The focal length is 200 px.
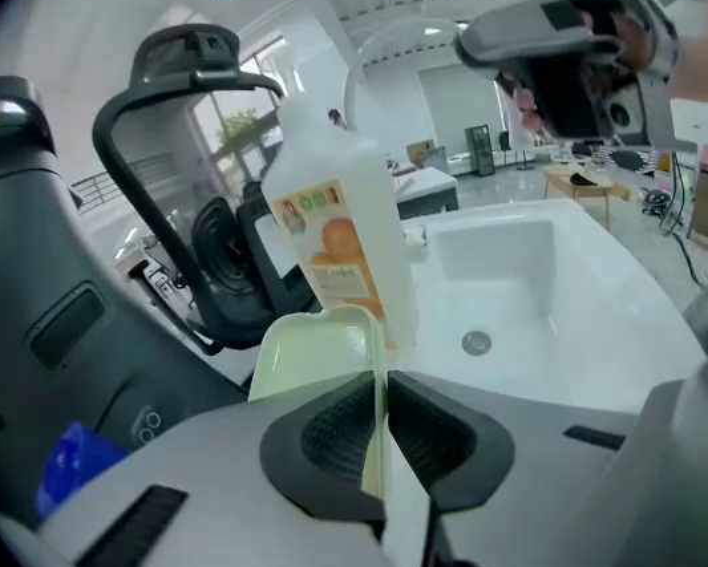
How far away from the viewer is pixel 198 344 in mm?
637

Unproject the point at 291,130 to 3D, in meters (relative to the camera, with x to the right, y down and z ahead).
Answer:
(-0.052, -0.118, 0.132)

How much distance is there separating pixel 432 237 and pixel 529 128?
33.7cm

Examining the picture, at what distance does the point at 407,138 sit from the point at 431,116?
29.99 inches

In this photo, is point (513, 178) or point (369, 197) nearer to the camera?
point (369, 197)

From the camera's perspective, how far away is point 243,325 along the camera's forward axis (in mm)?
514

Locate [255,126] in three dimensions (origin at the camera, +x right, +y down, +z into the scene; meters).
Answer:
(-2.749, -4.136, 4.325)

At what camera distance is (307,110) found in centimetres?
12.8

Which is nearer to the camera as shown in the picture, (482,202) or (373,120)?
(482,202)

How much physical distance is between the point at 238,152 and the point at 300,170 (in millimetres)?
6732

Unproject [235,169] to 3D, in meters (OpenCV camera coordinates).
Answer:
(-3.523, -3.268, 5.018)

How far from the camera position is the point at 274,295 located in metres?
0.532

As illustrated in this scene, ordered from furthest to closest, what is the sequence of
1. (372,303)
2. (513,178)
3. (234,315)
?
1. (513,178)
2. (234,315)
3. (372,303)

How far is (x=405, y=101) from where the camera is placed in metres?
3.407

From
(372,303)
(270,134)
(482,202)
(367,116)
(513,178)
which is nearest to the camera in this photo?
(372,303)

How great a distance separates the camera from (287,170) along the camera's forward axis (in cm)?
13.7

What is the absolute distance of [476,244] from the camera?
38.6 centimetres

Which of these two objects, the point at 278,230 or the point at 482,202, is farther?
the point at 482,202

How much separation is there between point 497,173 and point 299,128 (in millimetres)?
5002

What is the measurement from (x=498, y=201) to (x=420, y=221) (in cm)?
288.6

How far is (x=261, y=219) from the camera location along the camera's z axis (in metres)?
0.486

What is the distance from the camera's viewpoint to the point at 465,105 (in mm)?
3127
